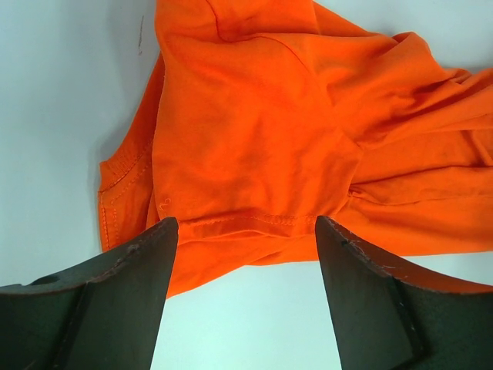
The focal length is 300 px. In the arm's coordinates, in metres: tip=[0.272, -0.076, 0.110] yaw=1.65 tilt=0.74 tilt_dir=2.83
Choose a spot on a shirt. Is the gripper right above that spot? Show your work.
Shirt: pixel (262, 131)
Where the gripper would land: (208, 188)
Offset right in the image ~ 0.041 m
Offset up in the image ~ 0.043 m
Image right, in the arm's axes = (cos(yaw), sin(yaw)) = (cos(1.65), sin(1.65)) = (-0.079, 0.997)
Image up, in the arm's axes = (-sin(yaw), cos(yaw)) = (-0.997, -0.079)
Move = offset right * image right + offset up * image up = 0.041 * (-0.079, 0.997) + 0.043 * (-0.997, -0.079) = (-0.046, 0.037) m
Goal = tip + move = (0.272, -0.076) + (-0.046, 0.037) = (0.226, -0.039) m
Length of the move = sqrt((-0.046)**2 + 0.037**2) = 0.059 m
Lined up (within 0.02 m)? 0.059 >= 0.02, so no
